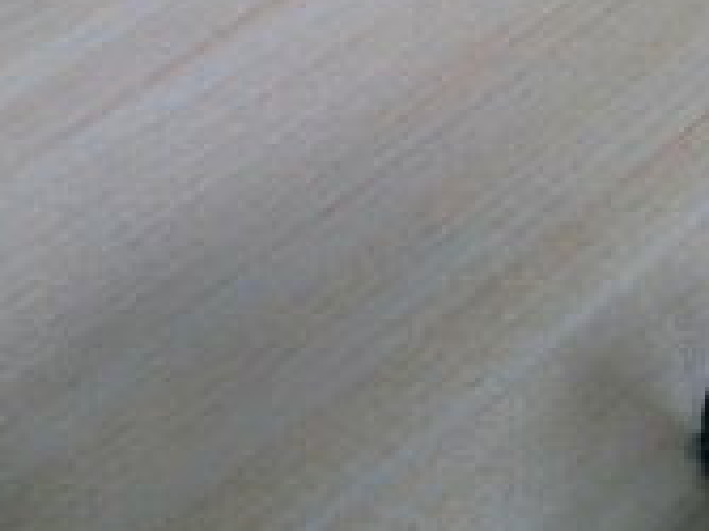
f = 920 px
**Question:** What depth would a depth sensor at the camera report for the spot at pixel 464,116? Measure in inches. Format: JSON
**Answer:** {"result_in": 4.7}

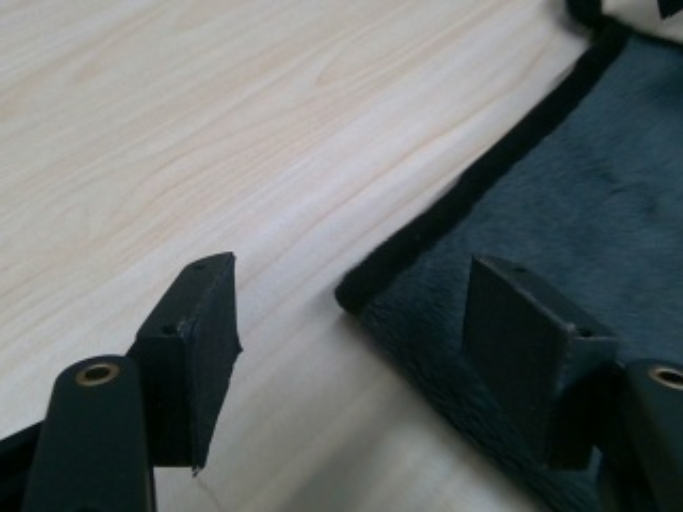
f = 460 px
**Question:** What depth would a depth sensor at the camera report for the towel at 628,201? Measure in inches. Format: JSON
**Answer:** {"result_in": 6.2}

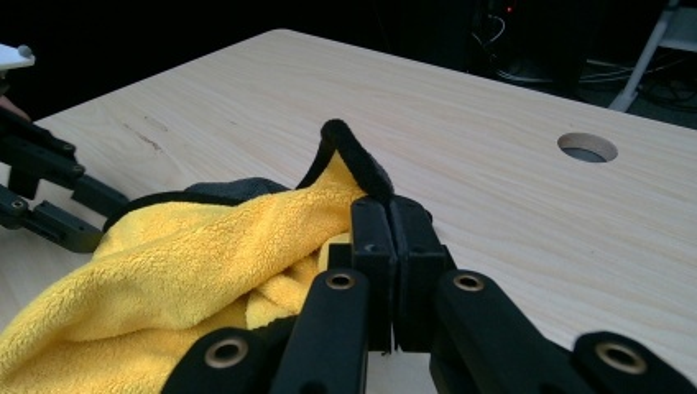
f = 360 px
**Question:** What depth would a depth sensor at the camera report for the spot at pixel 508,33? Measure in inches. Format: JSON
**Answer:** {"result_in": 66.7}

